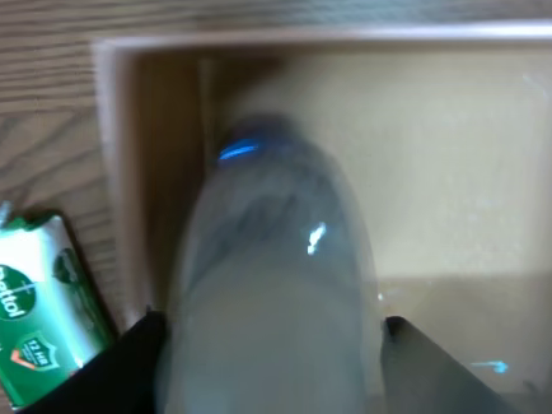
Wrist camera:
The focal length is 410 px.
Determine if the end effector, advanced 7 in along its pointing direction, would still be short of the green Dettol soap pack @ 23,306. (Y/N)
N.
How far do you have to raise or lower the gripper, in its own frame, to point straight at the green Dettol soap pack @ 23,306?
2.4 in down.
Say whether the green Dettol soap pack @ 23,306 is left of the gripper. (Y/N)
Y.
